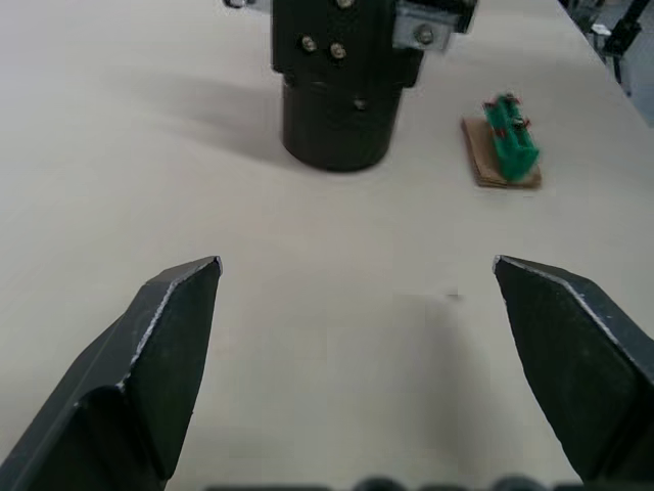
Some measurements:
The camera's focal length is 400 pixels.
the point at (311,183) z distance from camera = 6.2 inches
depth of the point at (527,359) = 3.3 inches
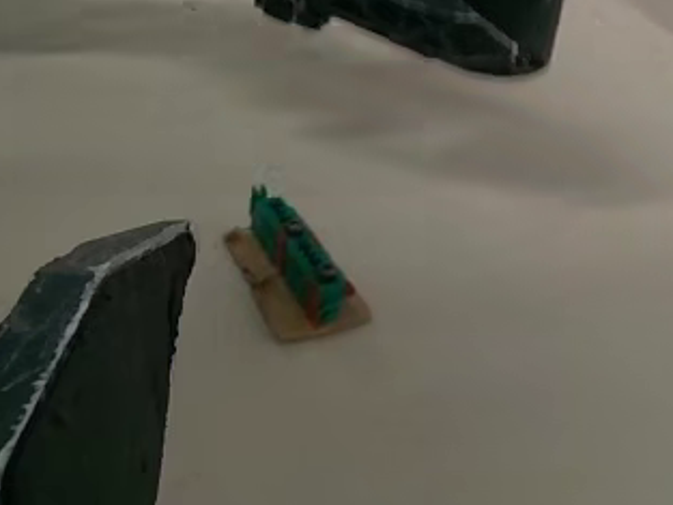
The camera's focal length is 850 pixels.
the point at (20,140) z distance from camera = 11.4 inches
depth of the point at (250,284) = 9.9 inches
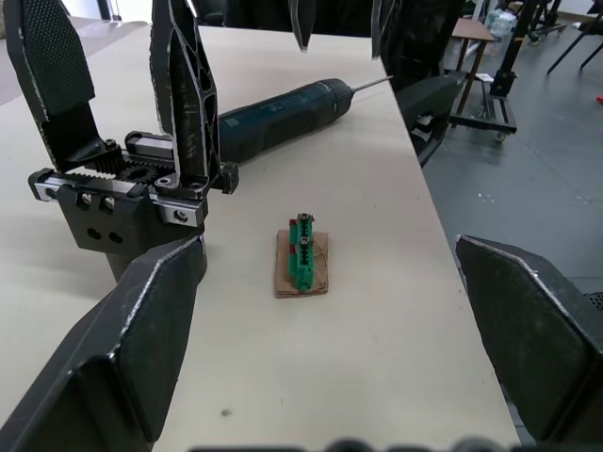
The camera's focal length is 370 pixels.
the point at (15,278) z distance from camera = 7.4 inches
depth of the point at (508,288) = 3.0 inches
